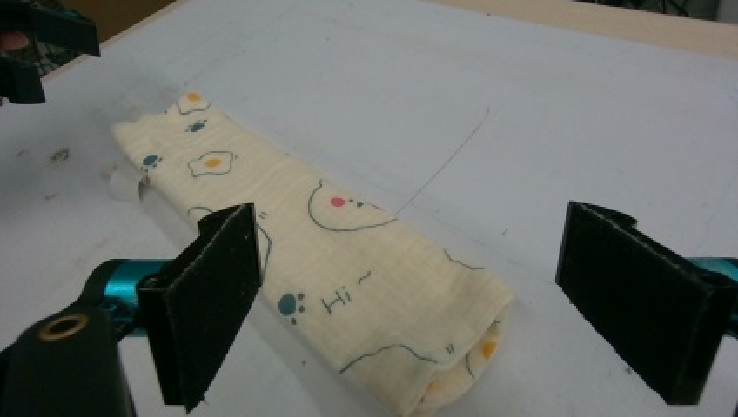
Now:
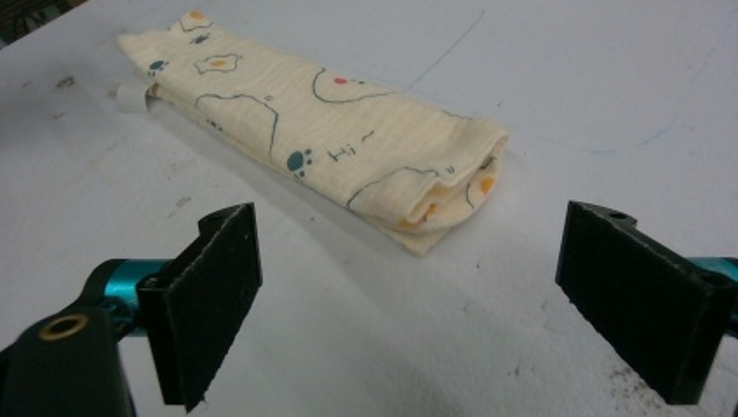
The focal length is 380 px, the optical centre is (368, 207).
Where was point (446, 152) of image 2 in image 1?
[446, 314]
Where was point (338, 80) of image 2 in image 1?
[335, 201]
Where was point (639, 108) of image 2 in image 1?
hidden
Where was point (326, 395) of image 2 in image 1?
out of view
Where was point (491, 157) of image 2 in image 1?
[494, 321]
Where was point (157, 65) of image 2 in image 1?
[150, 160]
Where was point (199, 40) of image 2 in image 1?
[195, 128]
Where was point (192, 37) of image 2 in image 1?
[188, 123]
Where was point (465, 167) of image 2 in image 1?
[466, 343]
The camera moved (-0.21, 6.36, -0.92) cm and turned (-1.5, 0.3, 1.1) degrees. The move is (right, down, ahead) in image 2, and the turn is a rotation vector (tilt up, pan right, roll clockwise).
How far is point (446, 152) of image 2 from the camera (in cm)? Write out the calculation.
Same point in image 1: (446, 314)
Lens distortion: small
With the camera's turn undone = (446, 314) rotated by (1.5, -0.3, -1.1) degrees = (445, 302)
Disparity in y = 302 - 152 = 150 px
Pixels from centre = 302 - 207 = 95 px
Depth = (focal length × move down - pixels from centre × move ahead) / disparity = (380 × 6.36 - 95 × (-0.92)) / 150 = (2416.8 - (-87.4)) / 150 = 2504.2 / 150 = 16.7 cm
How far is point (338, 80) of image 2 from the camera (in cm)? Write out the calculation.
Same point in image 1: (335, 201)
Lens distortion: small
With the camera's turn undone = (335, 201) rotated by (1.5, -0.3, -1.1) degrees = (333, 192)
Disparity in y = 192 - 80 = 112 px
Pixels from centre = 192 - 207 = -15 px
Depth = (focal length × move down - pixels from centre × move ahead) / disparity = (380 × 6.36 - (-15) × (-0.92)) / 112 = (2416.8 - 13.8) / 112 = 2403 / 112 = 21.5 cm
